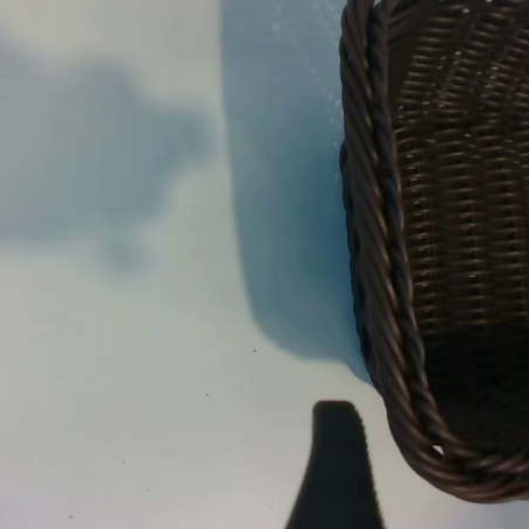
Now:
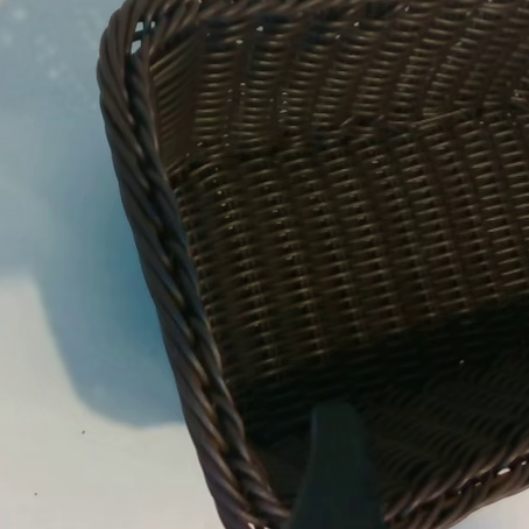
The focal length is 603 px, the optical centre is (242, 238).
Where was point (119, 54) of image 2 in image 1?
[365, 3]
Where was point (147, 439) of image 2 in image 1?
[310, 369]
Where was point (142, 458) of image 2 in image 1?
[304, 384]
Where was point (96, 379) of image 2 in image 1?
[273, 306]
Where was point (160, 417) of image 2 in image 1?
[324, 353]
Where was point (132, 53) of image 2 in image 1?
[374, 5]
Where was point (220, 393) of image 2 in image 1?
[408, 319]
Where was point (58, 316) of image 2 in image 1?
[250, 244]
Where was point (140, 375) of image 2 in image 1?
[312, 311]
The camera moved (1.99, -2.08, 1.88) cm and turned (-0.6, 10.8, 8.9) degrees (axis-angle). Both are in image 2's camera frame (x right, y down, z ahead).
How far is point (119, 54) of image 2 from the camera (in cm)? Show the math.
In image 1: (365, 3)
Lens distortion: small
With the camera's turn undone = (365, 3) rotated by (0.6, -10.8, -8.9) degrees = (213, -8)
Parallax in x = 213 - 119 = 94 px
Pixels from centre = 213 - 242 = -29 px
Depth = (focal length * move right - pixels from centre * move ahead) / parallax = (603 * 1.99 - (-29) * 1.88) / 94 = (1199.97 - (-54.52)) / 94 = 1254.49 / 94 = 13.3 cm
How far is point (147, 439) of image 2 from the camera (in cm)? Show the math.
In image 1: (310, 369)
Lens distortion: small
With the camera's turn undone = (310, 369) rotated by (0.6, -10.8, -8.9) degrees = (215, 358)
Parallax in y = 358 - 439 = -81 px
Pixels from centre = 358 - 238 = 120 px
Depth = (focal length * move down - pixels from centre * move ahead) / parallax = (603 * (-2.08) - 120 * 1.88) / (-81) = (-1254.24 - 225.6) / (-81) = -1479.84 / (-81) = 18.3 cm
